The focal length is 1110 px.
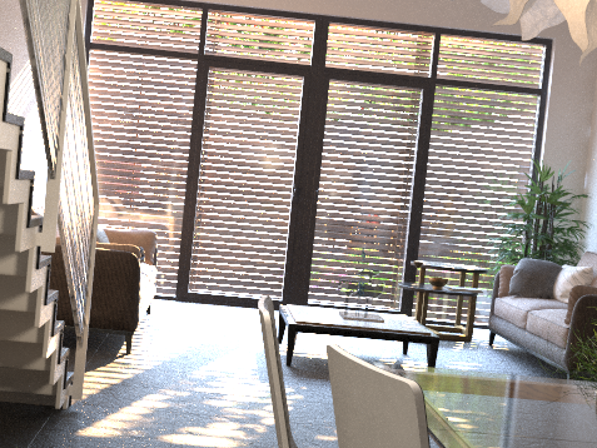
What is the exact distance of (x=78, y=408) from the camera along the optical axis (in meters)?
5.57

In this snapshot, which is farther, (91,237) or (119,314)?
(119,314)

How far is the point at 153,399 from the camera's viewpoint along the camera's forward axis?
19.6 ft

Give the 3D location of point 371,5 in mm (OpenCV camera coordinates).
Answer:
(699, -2108, 10750)

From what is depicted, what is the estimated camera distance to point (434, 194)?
36.2 feet

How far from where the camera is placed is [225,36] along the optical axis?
1083 centimetres

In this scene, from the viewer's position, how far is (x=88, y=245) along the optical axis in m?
5.34

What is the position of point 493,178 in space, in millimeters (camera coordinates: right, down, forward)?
(1939, -453, 11081)

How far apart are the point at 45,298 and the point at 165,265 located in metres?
6.46

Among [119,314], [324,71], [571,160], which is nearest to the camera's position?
[119,314]

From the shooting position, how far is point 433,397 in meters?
2.87

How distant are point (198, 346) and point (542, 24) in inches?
220

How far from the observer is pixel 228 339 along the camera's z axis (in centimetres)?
853

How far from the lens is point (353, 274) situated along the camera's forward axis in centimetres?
1101

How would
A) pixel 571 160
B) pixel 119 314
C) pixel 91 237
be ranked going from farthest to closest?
pixel 571 160 → pixel 119 314 → pixel 91 237

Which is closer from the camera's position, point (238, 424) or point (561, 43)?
point (238, 424)

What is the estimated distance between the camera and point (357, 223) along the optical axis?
11.0 m

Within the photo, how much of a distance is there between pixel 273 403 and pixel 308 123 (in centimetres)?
826

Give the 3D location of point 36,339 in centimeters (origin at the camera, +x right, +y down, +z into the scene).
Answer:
(-111, 49, 468)

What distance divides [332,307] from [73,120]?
6777 mm

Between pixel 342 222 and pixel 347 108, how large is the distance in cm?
112

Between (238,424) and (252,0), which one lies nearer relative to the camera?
(238,424)

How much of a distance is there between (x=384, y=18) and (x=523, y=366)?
12.6 ft
